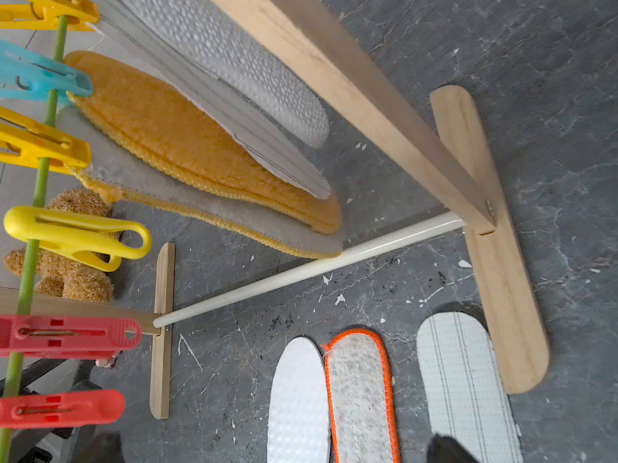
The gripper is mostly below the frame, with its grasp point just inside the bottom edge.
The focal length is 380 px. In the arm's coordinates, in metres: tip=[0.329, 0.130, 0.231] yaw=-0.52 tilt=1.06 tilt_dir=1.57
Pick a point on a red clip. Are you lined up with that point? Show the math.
Red clip: pixel (93, 407)
Where the gripper would land if lowered straight down: (509, 425)
Error right in the picture ≈ -0.095 m
Error up in the picture ≈ 0.008 m
Picture right, in the arm's axes = (cos(yaw), sin(yaw)) = (cos(-0.52), sin(-0.52)) = (0.868, -0.497)
Picture up, in the arm's axes = (-sin(yaw), cos(yaw)) = (0.497, 0.868)
Move = error right × picture right + error up × picture up = -0.095 × (0.868, -0.497) + 0.008 × (0.497, 0.868) = (-0.078, 0.054) m
Goal = tip + move = (0.329, 0.130) + (-0.078, 0.054) = (0.251, 0.184) m
Length of the move = √((-0.078)² + 0.054²) = 0.095 m
Lined up (within 0.02 m)? 0.095 ≥ 0.02, so no
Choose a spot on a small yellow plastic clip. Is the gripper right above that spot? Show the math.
Small yellow plastic clip: pixel (56, 2)
Where the gripper would land if lowered straight down: (509, 425)
Error right in the picture ≈ -0.103 m
Error up in the picture ≈ 0.184 m
Picture right, in the arm's axes = (cos(yaw), sin(yaw)) = (cos(-0.52), sin(-0.52)) = (0.868, -0.497)
Picture up, in the arm's axes = (-sin(yaw), cos(yaw)) = (0.497, 0.868)
Move = error right × picture right + error up × picture up = -0.103 × (0.868, -0.497) + 0.184 × (0.497, 0.868) = (0.002, 0.211) m
Goal = tip + move = (0.329, 0.130) + (0.002, 0.211) = (0.331, 0.341) m
Length of the move = √(0.002² + 0.211²) = 0.211 m
Lined up (within 0.02 m)? 0.211 ≥ 0.02, so no
